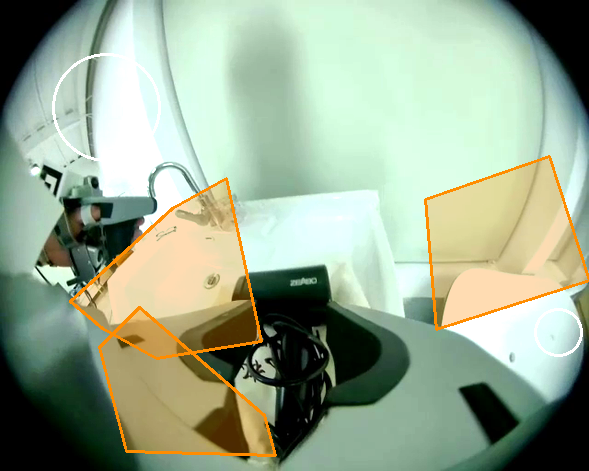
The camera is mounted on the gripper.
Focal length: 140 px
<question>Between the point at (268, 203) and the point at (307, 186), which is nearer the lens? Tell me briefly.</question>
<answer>The point at (268, 203).</answer>
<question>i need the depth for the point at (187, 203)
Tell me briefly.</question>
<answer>Close to 58 cm.</answer>
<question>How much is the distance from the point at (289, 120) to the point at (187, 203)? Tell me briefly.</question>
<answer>Looks like 59 cm.</answer>
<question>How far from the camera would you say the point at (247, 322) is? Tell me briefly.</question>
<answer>Close to 8 cm.</answer>
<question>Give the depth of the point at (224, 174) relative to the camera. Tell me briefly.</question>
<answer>Close to 57 cm.</answer>
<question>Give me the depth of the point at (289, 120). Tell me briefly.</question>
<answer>Estimated at 37 cm.</answer>
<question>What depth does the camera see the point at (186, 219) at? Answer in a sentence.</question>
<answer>That's 36 cm.</answer>
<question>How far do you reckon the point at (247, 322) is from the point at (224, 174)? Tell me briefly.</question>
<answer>roughly 67 cm</answer>
